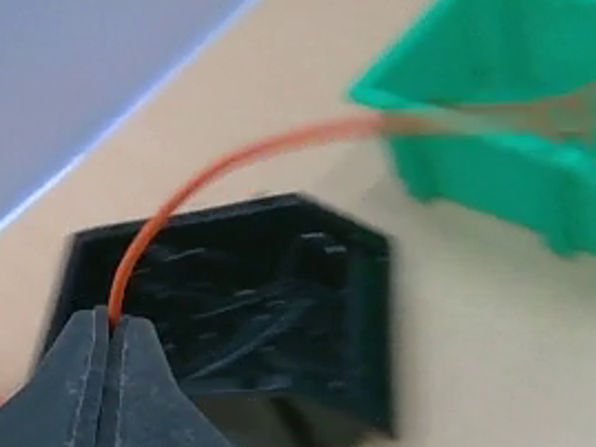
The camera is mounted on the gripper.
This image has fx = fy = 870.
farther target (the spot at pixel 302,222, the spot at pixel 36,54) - The spot at pixel 36,54.
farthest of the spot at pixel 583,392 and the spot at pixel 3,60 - The spot at pixel 3,60.
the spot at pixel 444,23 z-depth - 0.537 m.
